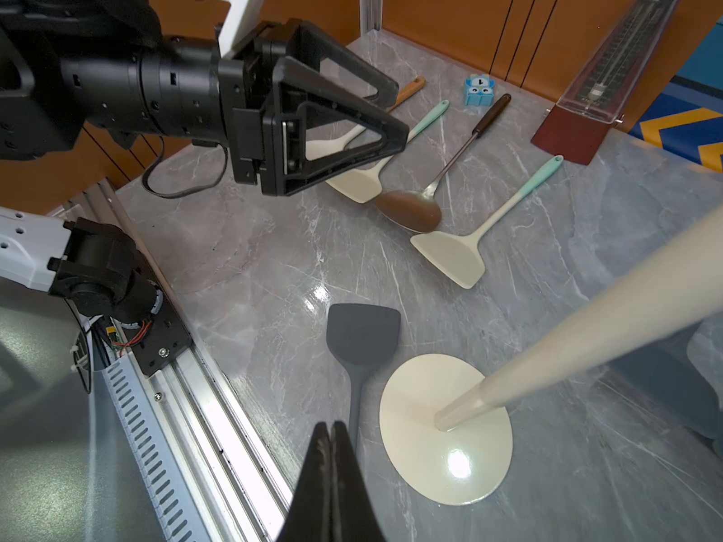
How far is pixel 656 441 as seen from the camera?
348mm

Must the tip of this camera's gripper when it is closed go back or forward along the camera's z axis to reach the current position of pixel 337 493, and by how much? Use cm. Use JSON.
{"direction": "back", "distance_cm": 2.8}

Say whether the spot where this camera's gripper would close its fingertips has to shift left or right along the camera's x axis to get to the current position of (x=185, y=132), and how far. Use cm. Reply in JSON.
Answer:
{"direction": "left", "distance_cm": 10.3}

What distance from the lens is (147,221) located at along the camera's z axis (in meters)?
0.497

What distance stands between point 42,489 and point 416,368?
458mm

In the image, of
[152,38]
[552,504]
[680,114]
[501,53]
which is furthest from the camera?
[501,53]

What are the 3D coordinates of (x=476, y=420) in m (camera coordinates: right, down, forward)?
(0.124, 0.153, 0.352)

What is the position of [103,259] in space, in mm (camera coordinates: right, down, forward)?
(-290, -12, 311)

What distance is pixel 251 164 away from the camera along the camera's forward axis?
0.170 m

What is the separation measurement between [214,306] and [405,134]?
1.188 feet

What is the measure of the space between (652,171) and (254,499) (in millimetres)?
702

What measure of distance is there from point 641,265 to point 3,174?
771 mm

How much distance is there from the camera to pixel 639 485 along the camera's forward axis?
33.0 cm

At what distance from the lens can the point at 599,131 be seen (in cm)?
48.6

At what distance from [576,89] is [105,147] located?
2.620ft

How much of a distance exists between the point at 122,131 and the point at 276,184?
0.114m

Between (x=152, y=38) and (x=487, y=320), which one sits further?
(x=487, y=320)

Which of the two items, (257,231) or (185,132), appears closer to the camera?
(185,132)

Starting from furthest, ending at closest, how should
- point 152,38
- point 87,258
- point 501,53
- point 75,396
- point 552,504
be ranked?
point 501,53, point 75,396, point 552,504, point 87,258, point 152,38

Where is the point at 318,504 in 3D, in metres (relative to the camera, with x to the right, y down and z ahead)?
(-0.009, 0.046, 0.065)

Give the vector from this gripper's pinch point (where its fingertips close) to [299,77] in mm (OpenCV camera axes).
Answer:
(-21, -137, 49)

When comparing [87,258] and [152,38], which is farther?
[87,258]

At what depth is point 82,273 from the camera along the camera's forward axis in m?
0.290

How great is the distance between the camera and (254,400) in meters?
0.364

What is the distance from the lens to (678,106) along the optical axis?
520 mm

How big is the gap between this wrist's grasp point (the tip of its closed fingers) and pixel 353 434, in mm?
277

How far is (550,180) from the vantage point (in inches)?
20.20
